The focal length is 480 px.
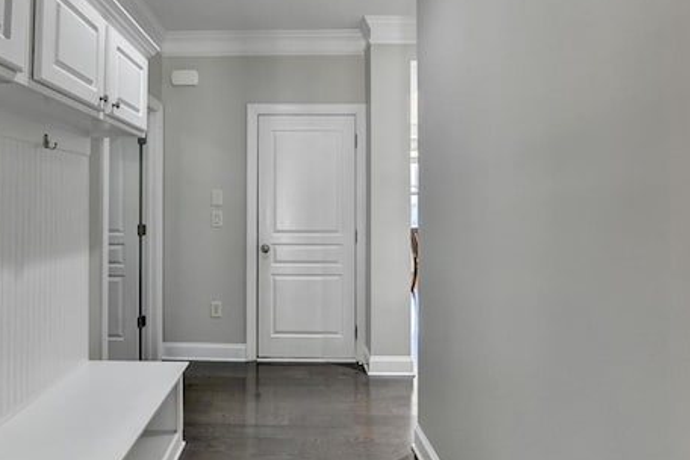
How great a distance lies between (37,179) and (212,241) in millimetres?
1913

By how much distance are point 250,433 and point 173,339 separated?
1.43 m

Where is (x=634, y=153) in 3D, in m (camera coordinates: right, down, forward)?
(0.51, -0.14, 0.89)

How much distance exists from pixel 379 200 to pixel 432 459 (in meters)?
1.76

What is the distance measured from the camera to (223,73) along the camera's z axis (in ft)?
11.8

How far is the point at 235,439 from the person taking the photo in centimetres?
251

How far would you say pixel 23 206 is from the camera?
5.62ft

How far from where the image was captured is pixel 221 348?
12.2 feet

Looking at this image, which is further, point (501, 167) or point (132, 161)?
point (132, 161)

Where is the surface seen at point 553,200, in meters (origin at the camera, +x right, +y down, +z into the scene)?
(0.49, -0.07, 1.19)

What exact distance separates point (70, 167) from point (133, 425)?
115 cm

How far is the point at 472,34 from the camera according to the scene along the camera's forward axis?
66.4 inches

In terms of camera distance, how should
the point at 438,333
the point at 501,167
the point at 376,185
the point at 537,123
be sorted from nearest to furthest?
the point at 537,123 < the point at 501,167 < the point at 438,333 < the point at 376,185

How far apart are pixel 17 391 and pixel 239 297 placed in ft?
6.77

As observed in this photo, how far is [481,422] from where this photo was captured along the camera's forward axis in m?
1.67

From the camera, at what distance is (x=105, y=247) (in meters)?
2.70

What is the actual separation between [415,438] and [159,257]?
223cm

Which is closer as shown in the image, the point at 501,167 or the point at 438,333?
the point at 501,167

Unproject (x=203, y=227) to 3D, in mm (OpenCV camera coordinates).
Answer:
(-1107, -21, 3673)

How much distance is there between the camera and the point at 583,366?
42.8 inches

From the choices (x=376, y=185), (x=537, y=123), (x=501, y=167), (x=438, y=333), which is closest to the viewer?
(x=537, y=123)

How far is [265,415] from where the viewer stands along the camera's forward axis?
2.80m

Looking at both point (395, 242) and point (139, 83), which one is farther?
point (395, 242)
